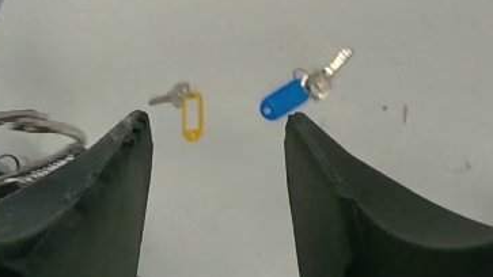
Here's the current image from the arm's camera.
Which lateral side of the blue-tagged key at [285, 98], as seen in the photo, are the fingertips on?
left
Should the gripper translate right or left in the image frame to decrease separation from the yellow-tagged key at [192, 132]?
left
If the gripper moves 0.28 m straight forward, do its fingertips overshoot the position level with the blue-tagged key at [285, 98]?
yes
